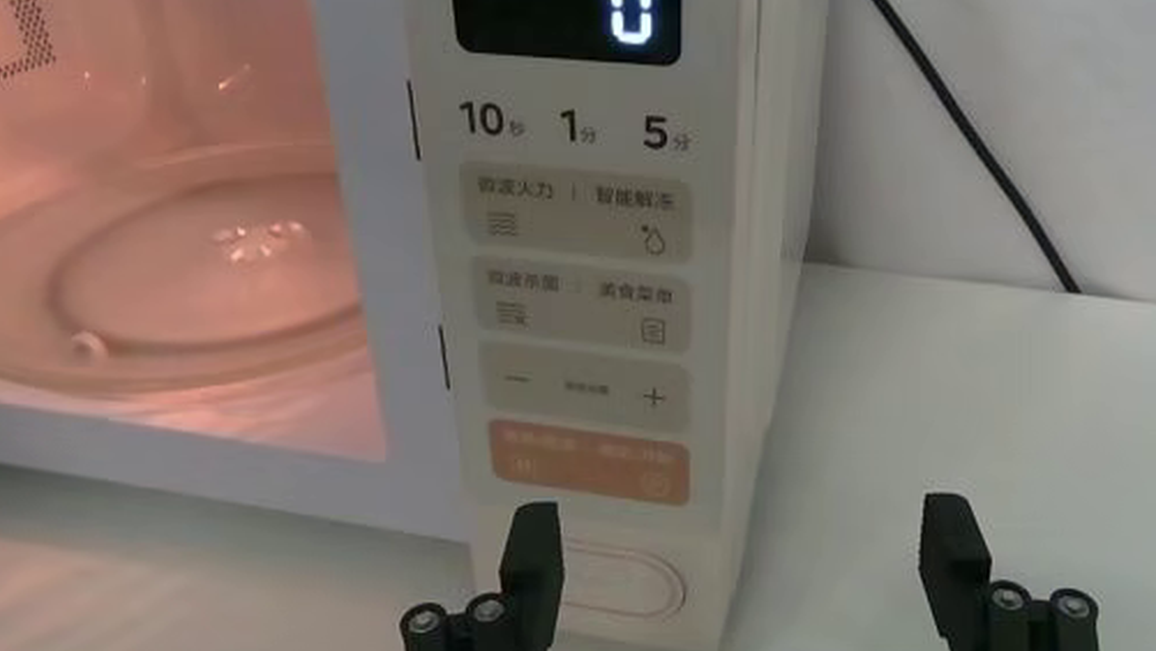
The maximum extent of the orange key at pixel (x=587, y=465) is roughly 2.3 inches.
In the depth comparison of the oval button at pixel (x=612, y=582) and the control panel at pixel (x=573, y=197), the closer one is the control panel.
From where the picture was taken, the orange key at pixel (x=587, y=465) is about 10.2 inches away.
